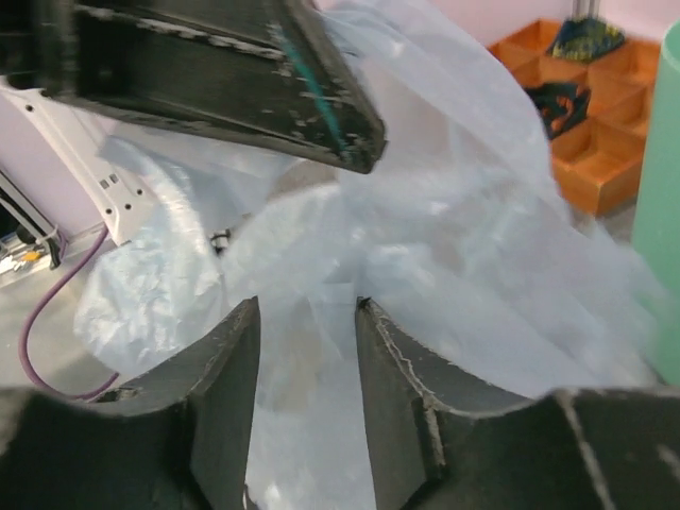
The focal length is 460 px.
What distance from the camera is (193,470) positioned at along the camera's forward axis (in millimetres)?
62

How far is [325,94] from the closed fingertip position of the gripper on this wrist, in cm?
6.7

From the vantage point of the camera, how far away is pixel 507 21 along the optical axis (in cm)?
81.0

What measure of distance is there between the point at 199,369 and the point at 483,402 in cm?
5.1

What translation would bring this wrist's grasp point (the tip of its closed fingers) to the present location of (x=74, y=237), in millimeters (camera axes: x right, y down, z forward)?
(-452, -48, 623)

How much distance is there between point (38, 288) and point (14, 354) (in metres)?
0.130

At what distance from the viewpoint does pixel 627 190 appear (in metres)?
0.515

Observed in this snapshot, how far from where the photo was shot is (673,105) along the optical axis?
0.815 ft

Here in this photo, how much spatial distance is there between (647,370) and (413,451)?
0.404 m

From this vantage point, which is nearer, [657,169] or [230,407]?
[230,407]

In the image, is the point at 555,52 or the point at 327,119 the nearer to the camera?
the point at 327,119

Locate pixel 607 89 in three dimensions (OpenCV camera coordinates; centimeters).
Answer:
(35.0, -21.7, 62.1)

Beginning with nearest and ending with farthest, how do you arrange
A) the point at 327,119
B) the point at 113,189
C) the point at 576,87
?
the point at 327,119 < the point at 113,189 < the point at 576,87

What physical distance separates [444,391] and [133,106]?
10.4cm

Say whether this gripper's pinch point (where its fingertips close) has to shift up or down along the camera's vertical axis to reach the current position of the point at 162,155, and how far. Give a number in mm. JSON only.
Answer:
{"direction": "up", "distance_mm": 48}

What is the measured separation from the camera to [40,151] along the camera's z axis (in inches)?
26.36

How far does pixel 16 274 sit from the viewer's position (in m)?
0.755

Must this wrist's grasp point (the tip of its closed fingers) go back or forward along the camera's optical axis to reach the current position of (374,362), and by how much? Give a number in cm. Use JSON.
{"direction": "back", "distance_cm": 4.4}

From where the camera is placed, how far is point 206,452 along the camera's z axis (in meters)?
0.070

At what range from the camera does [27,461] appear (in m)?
0.032

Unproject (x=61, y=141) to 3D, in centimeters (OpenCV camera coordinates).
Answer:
(-24.8, -10.1, 39.1)

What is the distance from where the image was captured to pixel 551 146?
0.555 meters

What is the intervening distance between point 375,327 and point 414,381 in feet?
0.115

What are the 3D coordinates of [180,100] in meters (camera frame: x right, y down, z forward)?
(-0.043, -0.041, 0.120)

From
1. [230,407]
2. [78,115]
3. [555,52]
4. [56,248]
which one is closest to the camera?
[230,407]

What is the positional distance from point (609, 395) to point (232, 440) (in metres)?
0.077

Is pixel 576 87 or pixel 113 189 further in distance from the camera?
pixel 576 87
